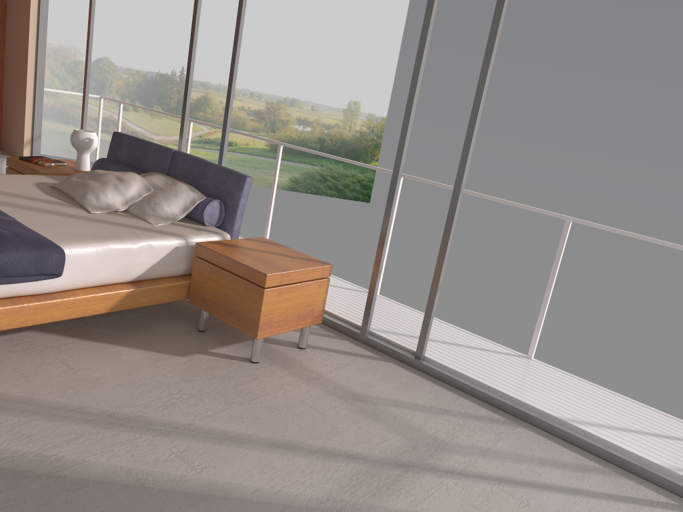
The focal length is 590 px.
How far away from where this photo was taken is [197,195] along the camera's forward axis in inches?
157

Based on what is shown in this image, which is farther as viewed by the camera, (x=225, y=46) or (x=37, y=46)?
(x=225, y=46)

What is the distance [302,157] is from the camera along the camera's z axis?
954 inches

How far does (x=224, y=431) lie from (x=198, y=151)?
21.9m

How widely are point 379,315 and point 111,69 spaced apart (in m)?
21.0

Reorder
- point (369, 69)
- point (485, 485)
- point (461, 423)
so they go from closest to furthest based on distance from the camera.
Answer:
point (485, 485) < point (461, 423) < point (369, 69)

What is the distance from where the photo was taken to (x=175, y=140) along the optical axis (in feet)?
75.8

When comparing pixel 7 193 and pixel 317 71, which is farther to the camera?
pixel 317 71

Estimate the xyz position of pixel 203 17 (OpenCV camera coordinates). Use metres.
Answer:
(-5.14, -8.90, 22.07)

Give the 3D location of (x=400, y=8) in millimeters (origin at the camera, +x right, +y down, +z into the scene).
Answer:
(2326, -9763, 23306)

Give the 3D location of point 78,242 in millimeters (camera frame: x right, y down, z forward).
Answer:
(-1400, -73, 3147)

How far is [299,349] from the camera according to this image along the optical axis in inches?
147

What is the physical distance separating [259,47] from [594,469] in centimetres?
2221

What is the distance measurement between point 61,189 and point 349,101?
818 inches

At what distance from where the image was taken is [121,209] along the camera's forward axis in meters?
3.91

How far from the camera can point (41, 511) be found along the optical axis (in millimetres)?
2032

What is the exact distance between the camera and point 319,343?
3.87 meters

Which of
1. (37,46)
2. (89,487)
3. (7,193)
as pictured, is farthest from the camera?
(37,46)

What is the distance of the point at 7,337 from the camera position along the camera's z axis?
10.4 ft

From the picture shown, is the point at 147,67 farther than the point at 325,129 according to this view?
No

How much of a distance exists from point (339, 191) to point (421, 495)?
22.7 m

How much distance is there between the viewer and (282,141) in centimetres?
2387

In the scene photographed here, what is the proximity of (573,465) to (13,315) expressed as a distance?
2863mm
